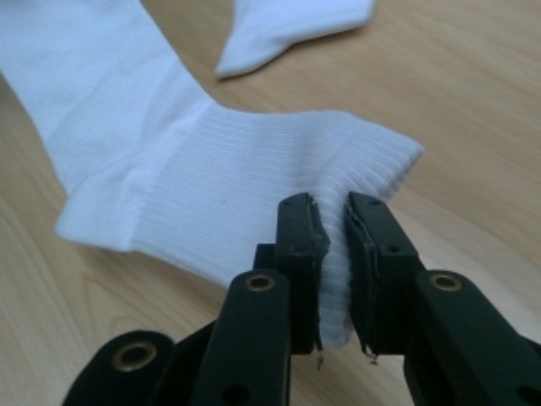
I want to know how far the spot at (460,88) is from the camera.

18.3 cm

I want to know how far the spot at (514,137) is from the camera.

16.4 cm

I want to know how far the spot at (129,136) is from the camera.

17.6 cm

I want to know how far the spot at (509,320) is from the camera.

13.2 cm

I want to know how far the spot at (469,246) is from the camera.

14.8 cm

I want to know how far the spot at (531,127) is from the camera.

16.4 cm

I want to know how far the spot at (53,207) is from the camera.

21.5 cm

